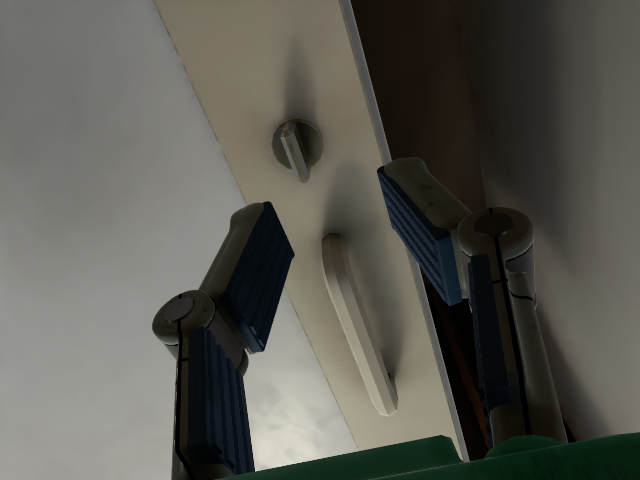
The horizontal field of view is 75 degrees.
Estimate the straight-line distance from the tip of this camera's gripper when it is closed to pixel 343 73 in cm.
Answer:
8.5

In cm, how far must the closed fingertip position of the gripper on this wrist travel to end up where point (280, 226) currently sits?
1.9

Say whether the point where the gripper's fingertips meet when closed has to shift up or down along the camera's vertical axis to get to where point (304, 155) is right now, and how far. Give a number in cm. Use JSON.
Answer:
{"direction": "up", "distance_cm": 3.4}

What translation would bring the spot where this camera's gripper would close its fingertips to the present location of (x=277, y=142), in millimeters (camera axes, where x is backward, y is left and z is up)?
(-64, 24, 41)

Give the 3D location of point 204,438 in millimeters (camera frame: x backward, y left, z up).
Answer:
(-70, 19, -33)

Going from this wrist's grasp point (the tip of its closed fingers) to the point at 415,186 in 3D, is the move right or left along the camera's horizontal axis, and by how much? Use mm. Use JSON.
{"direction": "right", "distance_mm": 20}

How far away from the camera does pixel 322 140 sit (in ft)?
0.63

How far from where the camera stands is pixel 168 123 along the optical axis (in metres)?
0.19

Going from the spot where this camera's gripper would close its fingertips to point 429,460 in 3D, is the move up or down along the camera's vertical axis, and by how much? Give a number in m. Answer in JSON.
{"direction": "down", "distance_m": 0.027}

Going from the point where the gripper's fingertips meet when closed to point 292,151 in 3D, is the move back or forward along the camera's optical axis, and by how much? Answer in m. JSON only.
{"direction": "forward", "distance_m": 0.047}

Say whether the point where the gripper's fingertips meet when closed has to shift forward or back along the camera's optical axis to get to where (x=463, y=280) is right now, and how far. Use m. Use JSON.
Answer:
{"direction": "back", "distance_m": 0.026}

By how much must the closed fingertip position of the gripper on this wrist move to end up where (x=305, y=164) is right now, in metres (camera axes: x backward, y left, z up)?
(-0.052, 0.011, 0.029)

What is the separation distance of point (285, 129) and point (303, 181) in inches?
0.91

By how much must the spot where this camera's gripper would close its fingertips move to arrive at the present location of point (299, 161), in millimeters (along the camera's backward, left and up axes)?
(-50, 13, 30)

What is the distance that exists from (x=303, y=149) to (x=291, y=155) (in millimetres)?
12

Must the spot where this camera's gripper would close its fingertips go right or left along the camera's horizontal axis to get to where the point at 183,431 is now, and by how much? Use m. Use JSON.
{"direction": "left", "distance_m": 0.028}

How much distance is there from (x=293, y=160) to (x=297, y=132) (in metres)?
0.01

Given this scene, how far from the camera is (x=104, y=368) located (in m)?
0.27

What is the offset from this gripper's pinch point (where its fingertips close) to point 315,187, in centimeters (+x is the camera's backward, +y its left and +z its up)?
(-7.6, 0.7, 2.2)

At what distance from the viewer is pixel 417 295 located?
234 millimetres
